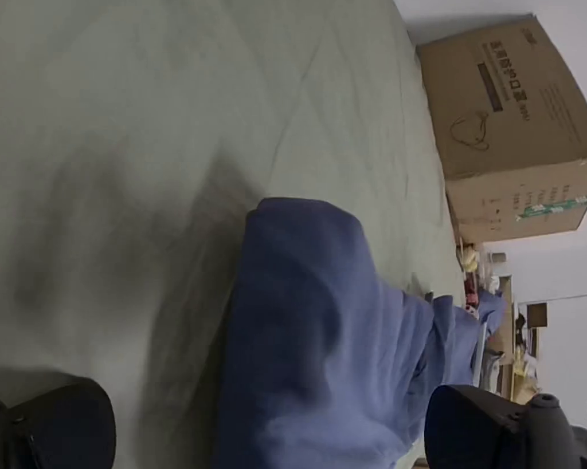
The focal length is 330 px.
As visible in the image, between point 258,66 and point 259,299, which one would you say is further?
point 258,66

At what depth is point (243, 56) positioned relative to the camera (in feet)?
0.505

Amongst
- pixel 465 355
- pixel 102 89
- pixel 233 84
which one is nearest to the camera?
pixel 102 89

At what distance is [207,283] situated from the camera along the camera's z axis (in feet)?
0.389

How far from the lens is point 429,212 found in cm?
53.4

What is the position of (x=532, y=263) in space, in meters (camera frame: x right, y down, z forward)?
(2.196, 0.256, 2.464)

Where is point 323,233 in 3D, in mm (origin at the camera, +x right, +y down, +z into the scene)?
(10, 0, 114)

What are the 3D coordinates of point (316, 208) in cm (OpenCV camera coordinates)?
(0.8, -0.9, 11.6)

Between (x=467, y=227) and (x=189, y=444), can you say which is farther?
(x=467, y=227)

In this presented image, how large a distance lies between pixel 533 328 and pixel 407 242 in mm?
3120

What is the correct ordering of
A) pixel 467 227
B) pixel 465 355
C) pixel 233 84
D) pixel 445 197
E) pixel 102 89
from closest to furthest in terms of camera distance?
pixel 102 89
pixel 233 84
pixel 465 355
pixel 445 197
pixel 467 227

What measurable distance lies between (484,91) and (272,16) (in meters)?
0.925

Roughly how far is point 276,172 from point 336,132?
95 mm

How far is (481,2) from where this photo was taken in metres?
0.796

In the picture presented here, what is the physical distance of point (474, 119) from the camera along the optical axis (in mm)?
822

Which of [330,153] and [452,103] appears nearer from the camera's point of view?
[330,153]

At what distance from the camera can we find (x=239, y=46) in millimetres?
153

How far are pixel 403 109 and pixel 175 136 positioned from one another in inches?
18.40

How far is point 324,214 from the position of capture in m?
0.116

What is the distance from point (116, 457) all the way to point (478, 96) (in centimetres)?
109.6

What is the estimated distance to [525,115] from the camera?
73.2 centimetres

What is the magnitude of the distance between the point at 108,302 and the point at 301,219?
7.0 cm

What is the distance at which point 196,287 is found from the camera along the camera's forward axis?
0.376ft
